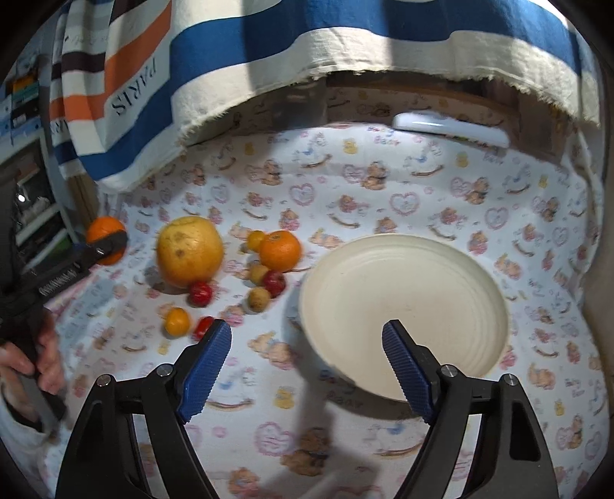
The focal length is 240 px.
Is it more than 16 inches from the camera to the tangerine near <280, 250>?
Answer: no
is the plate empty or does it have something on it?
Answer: The plate is empty.
What depth does the camera see the big yellow citrus near <190, 255> at? Reply in plain English.
Answer: 8.9 inches, roughly.
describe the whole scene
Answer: A table covered in a white cloth with teddy bears and hearts holds a round cream plate on the right and a loose group of yellow, orange, red and brownish round fruits on the left. Black gripper fingers with blue pads reach in from the bottom, and a hand holding a black device is at the left edge. A striped cloth in blue, white and orange hangs across the top, with shelves behind it on the left.
Estimate how far from the lens the surface at <237, 329> is. Reply in plain English.
Answer: 8.2 inches, roughly.
Distance of the surface at <259, 85> from the lens? Reply in plain English.
Answer: 8.0 inches from the camera.
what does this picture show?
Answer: A gripper's view of assorted round fruit next to a cream plate on a patterned tablecloth.
